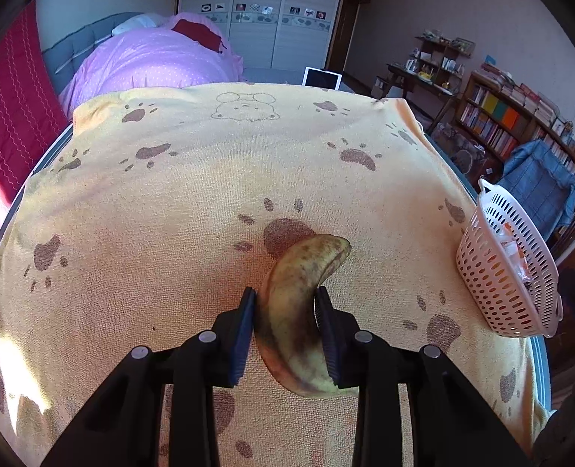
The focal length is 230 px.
1. What's nearer the camera in this picture, the point at <195, 331> or the point at <464, 113>?
The point at <195, 331>
2. What's nearer the camera in this picture, the point at <161, 291> or the point at <110, 125>?
The point at <161, 291>
3. What's nearer the camera in this picture, the point at <378, 158> or the point at <188, 260>?
The point at <188, 260>
4. Can you tell how far the point at <259, 243> is from the camera (millimeters)?
175 mm
5. If I drew a straight line from the point at <110, 125> to the point at <464, 113>, how long would it be (millimeters)?
2563 mm
6. In three-dimensional space, how far apart are the point at <188, 260> and the point at <195, 331> (millimeters)?
52 mm
